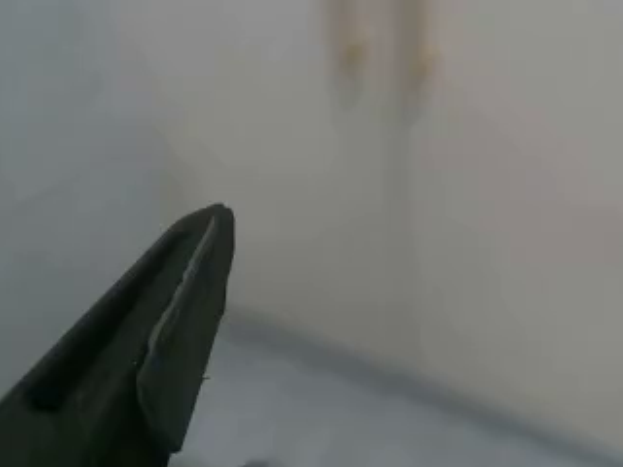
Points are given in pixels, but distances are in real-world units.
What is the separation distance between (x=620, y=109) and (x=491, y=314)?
33.7cm

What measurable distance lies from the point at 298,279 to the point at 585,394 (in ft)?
1.453

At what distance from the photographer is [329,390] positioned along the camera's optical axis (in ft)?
3.429

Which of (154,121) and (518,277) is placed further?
(154,121)

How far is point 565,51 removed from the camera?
565 mm

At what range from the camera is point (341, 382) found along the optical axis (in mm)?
1058

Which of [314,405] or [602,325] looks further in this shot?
[314,405]

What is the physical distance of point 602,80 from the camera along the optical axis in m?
0.560

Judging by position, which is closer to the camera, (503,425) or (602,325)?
(602,325)

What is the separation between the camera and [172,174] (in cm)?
99.1

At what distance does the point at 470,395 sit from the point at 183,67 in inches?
24.17

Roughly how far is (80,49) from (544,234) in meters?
0.656

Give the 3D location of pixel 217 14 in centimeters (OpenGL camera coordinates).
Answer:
(-10.6, 25.7, -78.0)

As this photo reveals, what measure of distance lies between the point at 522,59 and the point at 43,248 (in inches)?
27.36

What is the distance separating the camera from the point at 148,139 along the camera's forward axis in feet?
3.210

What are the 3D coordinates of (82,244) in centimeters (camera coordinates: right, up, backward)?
(-32.5, -1.6, -100.3)

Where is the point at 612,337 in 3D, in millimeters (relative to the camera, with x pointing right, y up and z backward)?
(361, -126, -718)

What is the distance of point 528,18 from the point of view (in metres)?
0.569

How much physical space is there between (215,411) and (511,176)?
0.621m

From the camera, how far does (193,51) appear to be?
83.4cm

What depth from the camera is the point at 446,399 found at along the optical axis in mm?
999
